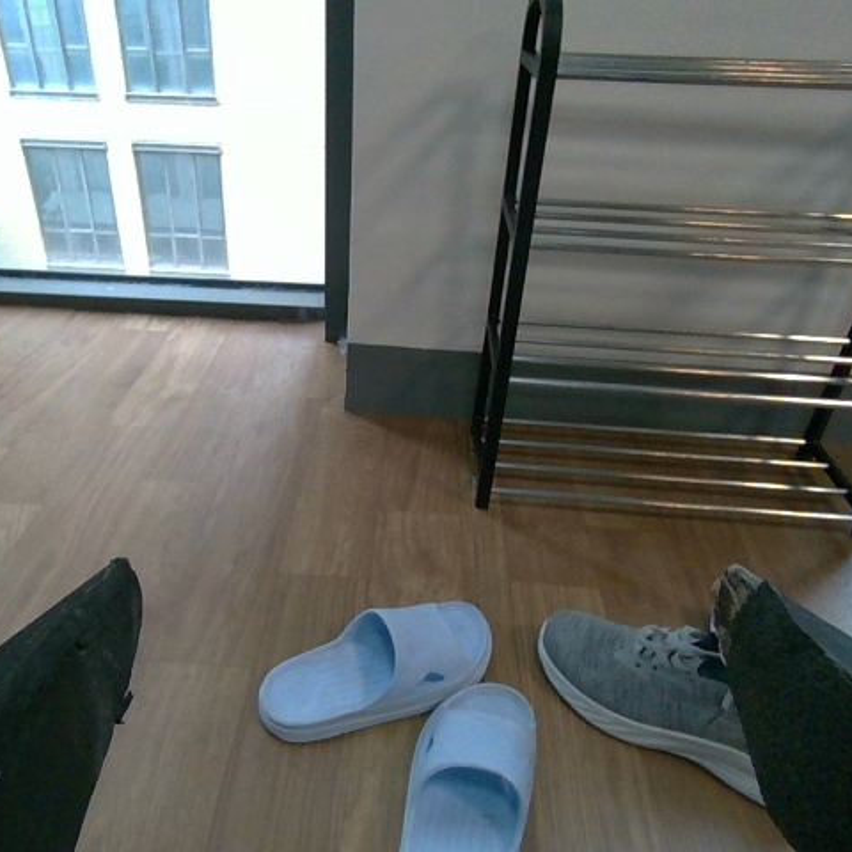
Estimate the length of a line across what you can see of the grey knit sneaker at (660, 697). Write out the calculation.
Physical size ≈ 11.8 cm
Opposite edges: (639, 744), (692, 629)
Size in pixels = √((692 − 639)² + (744 − 629)²) = 127 px
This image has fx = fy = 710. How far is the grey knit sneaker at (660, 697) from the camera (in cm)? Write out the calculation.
Depth = focal length × physical size ÷ size in pixels = 710 × 11.8 ÷ 127 = 66.0 cm
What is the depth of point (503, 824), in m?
0.539
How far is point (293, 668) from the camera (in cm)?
65.8
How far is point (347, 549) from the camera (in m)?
0.822
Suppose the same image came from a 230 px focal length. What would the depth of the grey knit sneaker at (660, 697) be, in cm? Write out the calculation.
Depth = focal length × physical size ÷ size in pixels = 230 × 11.8 ÷ 127 = 21.4 cm
